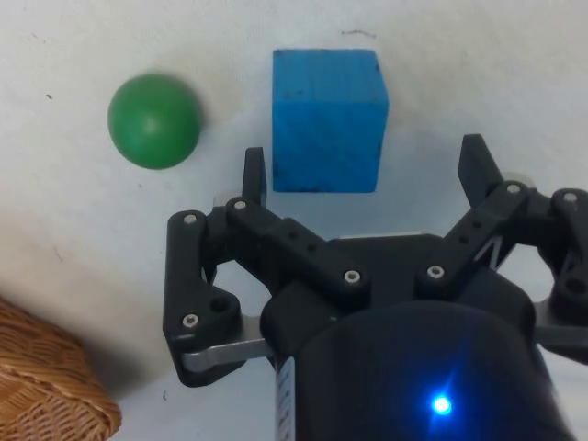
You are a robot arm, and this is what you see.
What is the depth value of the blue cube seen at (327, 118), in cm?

approximately 23.7 centimeters

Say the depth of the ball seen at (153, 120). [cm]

approximately 24.8 centimeters

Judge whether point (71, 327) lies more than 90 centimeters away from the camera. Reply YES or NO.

NO

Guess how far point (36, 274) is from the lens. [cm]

approximately 36.8 centimeters

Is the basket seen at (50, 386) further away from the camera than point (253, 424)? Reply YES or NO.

NO

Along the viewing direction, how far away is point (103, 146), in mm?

approximately 303 millimeters

